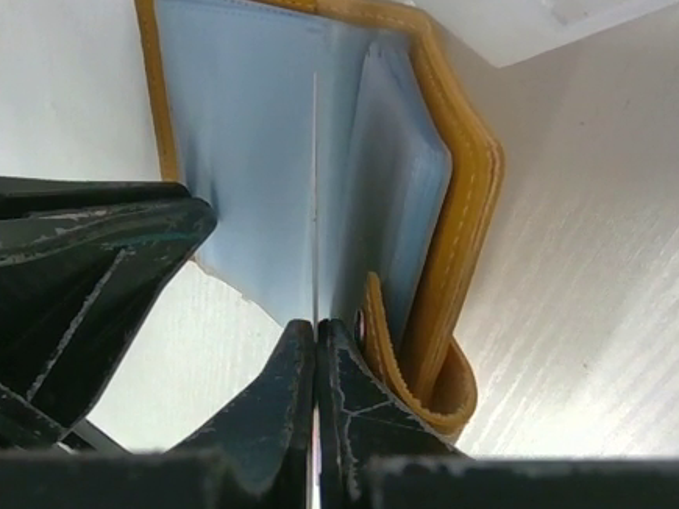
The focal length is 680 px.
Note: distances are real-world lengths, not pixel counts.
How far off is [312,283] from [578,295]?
0.075 metres

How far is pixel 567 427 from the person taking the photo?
19.1 centimetres

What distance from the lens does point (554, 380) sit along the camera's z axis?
186mm

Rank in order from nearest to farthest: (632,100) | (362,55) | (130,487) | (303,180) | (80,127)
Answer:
(130,487)
(632,100)
(362,55)
(303,180)
(80,127)

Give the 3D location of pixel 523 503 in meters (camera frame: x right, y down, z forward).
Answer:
(0.009, 0.012, 0.033)

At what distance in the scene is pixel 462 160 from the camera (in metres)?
0.133

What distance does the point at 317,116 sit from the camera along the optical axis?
0.576 ft

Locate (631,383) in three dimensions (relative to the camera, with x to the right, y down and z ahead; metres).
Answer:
(0.075, 0.033, 0.174)

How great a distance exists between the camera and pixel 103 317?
0.194 m

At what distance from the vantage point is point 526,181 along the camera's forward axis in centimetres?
16.4

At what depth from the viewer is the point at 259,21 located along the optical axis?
0.170 meters

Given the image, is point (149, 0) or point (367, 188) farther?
point (149, 0)

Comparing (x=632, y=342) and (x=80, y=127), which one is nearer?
(x=632, y=342)

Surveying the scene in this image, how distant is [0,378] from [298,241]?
0.087m

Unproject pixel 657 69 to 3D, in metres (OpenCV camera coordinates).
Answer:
(0.064, -0.037, 0.137)

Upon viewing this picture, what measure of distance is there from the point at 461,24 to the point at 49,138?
0.656ft

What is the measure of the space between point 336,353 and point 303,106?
0.081 metres

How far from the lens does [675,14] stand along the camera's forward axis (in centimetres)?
13.1

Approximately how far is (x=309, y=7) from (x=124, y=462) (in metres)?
0.149

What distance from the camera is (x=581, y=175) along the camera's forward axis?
0.511 ft

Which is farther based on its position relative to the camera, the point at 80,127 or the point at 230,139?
the point at 80,127

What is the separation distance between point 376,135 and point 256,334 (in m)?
0.115

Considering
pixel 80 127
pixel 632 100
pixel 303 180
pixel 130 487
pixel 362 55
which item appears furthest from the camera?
pixel 80 127
